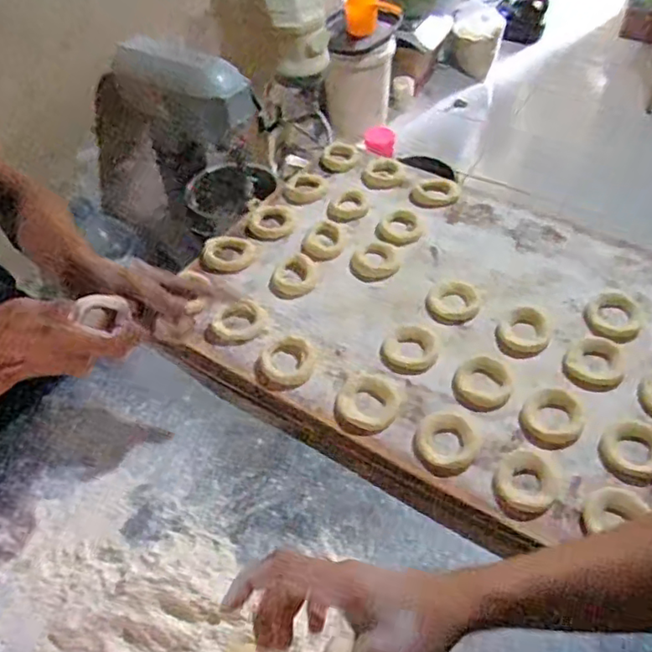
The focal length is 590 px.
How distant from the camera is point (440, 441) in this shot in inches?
22.62

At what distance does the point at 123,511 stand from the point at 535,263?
551mm

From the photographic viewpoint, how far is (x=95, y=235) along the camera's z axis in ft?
5.759

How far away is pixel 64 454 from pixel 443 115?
2.534m

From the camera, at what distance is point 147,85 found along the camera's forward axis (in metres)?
1.707

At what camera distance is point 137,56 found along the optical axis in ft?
5.396

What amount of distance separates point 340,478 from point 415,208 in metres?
0.402

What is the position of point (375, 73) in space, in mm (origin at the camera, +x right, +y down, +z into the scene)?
(221, -1100, 2657)

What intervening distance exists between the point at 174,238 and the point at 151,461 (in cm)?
154.7

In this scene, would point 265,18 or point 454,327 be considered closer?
point 454,327

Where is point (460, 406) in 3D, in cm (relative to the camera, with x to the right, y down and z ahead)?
(13.9, 8.3, 60.1)

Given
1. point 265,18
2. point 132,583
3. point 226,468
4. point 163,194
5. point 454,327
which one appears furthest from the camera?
point 163,194

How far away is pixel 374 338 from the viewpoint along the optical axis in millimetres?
669

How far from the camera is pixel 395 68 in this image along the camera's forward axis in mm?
2727

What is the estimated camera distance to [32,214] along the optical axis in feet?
2.256

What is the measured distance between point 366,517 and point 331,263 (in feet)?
1.076

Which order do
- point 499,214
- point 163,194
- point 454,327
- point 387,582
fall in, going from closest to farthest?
point 387,582 → point 454,327 → point 499,214 → point 163,194

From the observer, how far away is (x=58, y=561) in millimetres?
545

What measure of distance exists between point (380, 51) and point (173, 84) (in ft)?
4.092

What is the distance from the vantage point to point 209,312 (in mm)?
693

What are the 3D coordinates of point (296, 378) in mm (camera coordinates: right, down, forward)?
(-32, 58, 643)

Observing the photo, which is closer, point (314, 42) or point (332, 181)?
point (332, 181)

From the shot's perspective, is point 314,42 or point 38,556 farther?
point 314,42
